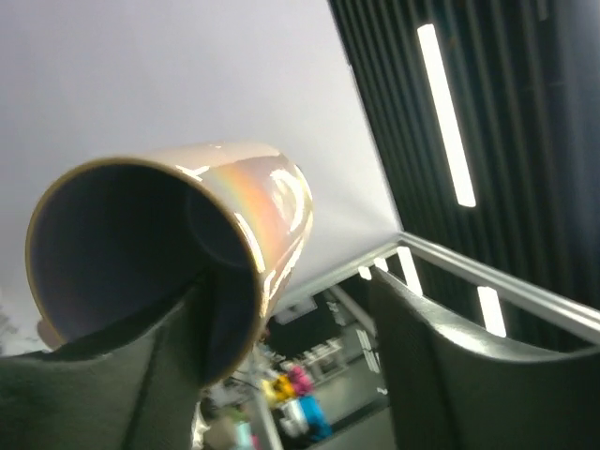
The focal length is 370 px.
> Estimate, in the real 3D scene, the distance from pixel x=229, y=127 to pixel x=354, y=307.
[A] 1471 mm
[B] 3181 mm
[B] 3181 mm
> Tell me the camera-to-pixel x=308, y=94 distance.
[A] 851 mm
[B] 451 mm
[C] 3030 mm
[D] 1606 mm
[A] 851 mm
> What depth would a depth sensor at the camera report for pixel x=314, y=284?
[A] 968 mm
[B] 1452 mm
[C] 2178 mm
[A] 968 mm
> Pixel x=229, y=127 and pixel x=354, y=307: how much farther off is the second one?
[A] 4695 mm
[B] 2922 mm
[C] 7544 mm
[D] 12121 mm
[B] 2922 mm
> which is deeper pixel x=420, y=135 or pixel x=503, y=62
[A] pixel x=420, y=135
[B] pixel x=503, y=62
[A] pixel x=420, y=135
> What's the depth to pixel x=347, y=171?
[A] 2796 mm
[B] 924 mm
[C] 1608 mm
[B] 924 mm
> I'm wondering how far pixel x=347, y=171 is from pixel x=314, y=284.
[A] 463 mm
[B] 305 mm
[B] 305 mm
